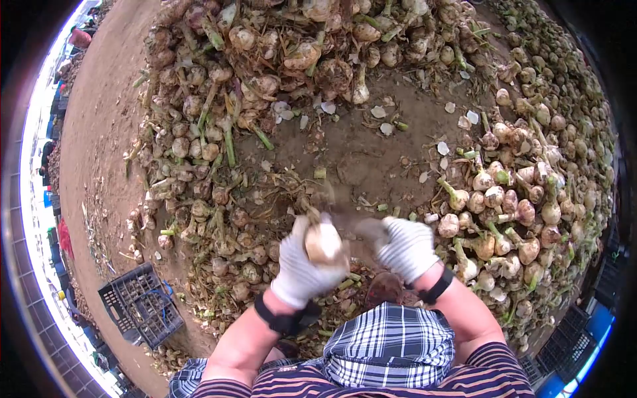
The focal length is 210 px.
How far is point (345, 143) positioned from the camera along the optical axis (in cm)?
41.9

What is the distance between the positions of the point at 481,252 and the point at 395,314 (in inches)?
12.23

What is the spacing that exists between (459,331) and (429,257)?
14.1 centimetres

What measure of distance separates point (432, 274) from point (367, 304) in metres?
0.21

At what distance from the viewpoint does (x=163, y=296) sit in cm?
57.3

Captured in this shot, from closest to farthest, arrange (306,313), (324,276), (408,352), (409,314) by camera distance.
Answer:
(408,352)
(409,314)
(324,276)
(306,313)

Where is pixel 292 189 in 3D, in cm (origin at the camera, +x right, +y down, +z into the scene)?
(-5.9, -3.2, 42.8)

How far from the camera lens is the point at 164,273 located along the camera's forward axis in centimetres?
58.4

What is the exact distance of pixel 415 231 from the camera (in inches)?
11.39

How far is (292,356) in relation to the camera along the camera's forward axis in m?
0.47

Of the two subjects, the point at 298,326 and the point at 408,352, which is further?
the point at 298,326

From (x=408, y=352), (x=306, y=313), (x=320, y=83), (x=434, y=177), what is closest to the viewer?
(x=408, y=352)

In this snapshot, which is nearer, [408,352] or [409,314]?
[408,352]

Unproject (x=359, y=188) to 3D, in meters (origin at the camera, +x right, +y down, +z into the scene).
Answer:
(0.083, -0.036, 0.432)

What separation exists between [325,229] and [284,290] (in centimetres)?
10.0

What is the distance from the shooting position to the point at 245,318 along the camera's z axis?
0.790ft

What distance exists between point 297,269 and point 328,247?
50 mm

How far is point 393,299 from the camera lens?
0.42 m

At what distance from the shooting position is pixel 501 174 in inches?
11.81

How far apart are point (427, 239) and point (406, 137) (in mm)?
227

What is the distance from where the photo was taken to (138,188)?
0.56 m

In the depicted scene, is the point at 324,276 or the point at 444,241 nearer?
the point at 324,276

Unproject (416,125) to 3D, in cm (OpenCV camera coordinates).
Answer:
(21.2, -17.5, 39.3)
